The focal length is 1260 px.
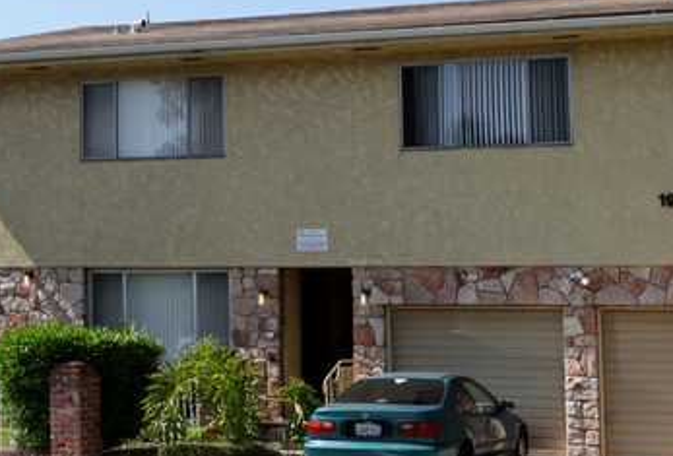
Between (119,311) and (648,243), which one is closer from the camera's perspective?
(648,243)

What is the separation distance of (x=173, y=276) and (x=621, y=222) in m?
6.68

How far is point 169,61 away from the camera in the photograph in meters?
18.2

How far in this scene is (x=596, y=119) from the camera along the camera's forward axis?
16.2 meters

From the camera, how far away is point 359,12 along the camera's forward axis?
65.4 feet

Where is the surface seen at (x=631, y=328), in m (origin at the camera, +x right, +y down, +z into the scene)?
(3.79, 1.30, 16.14)

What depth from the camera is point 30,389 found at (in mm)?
16045

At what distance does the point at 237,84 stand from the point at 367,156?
228 cm

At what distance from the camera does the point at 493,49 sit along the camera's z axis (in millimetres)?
16741

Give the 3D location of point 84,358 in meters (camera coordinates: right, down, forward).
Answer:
(-3.16, 1.63, 16.09)

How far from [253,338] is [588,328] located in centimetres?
481

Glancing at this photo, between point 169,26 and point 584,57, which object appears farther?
point 169,26

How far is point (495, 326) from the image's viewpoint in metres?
16.9

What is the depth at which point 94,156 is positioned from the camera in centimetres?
1904

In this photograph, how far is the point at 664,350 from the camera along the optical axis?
1599 centimetres

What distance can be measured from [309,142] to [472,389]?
4.46 m

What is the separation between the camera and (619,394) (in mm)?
16192

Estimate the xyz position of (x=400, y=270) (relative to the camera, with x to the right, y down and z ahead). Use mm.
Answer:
(873, 580, 17197)

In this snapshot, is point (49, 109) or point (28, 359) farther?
point (49, 109)

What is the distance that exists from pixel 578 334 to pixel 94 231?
736cm

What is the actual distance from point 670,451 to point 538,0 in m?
7.24
